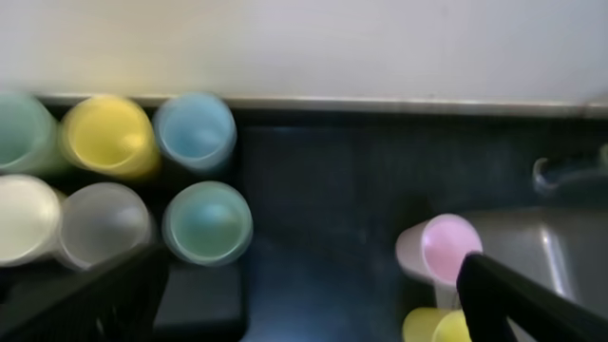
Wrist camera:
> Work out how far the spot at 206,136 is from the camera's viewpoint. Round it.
34 cm
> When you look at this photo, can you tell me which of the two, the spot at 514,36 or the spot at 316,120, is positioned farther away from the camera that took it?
the spot at 316,120
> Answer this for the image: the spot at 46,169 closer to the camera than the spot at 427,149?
yes
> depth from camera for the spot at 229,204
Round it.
31 cm
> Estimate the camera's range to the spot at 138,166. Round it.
31 cm
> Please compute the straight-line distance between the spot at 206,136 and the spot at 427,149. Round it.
33 cm
